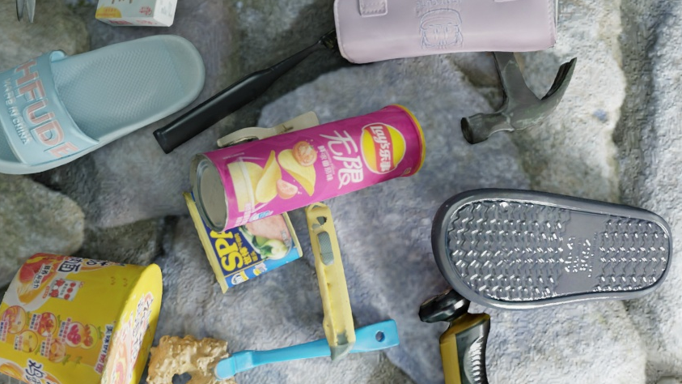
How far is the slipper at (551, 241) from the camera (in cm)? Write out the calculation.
Edges: (431, 245), (671, 245)
Real size across the view ~ 23.1 cm
Apparent size = 671 - 431 = 240 px
Focal length ~ 740 px
Distance from the camera = focal length * real size / apparent size = 740 * 23.1 / 240 = 71.2 cm
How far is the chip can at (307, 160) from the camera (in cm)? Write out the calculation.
Edges: (194, 197), (422, 130)
Real size across the view ~ 21.3 cm
Apparent size = sqrt((422 - 194)**2 + (197 - 130)**2) = 238 px
Distance from the camera = focal length * real size / apparent size = 740 * 21.3 / 238 = 66.2 cm
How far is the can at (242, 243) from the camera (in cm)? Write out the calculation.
Edges: (185, 192), (226, 290)
Real size across the view ~ 10.1 cm
Apparent size = sqrt((226 - 185)**2 + (290 - 192)**2) = 106 px
Distance from the camera = focal length * real size / apparent size = 740 * 10.1 / 106 = 70.5 cm
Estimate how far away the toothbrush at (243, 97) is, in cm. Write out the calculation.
Edges: (157, 144), (335, 36)
Real size across the view ~ 20.5 cm
Apparent size = sqrt((335 - 157)**2 + (144 - 36)**2) = 208 px
Distance from the camera = focal length * real size / apparent size = 740 * 20.5 / 208 = 72.9 cm
